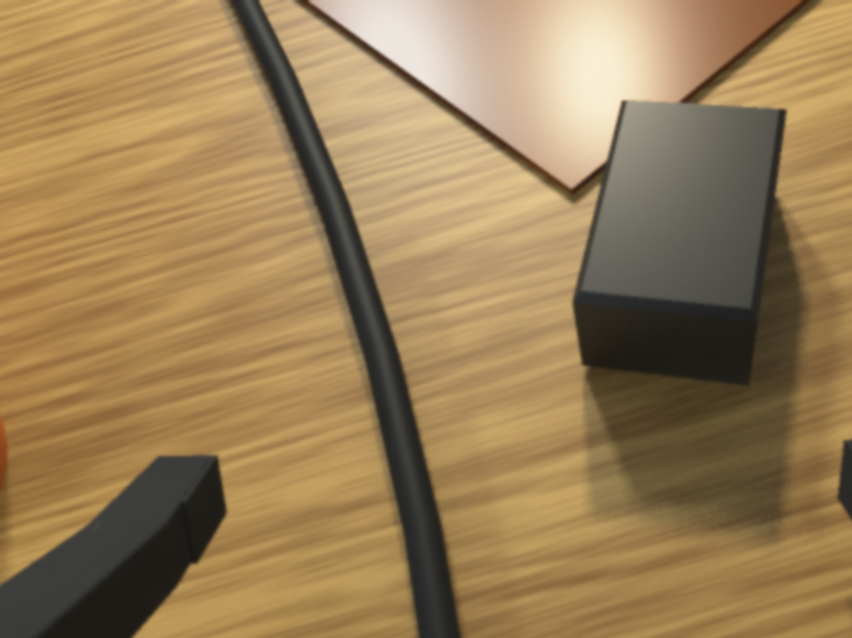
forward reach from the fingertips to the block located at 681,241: 1.0 inches
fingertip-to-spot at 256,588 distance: 2.1 inches
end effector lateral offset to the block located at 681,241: 1.0 inches right
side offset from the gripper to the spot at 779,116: 1.7 inches right
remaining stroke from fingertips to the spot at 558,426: 1.0 inches
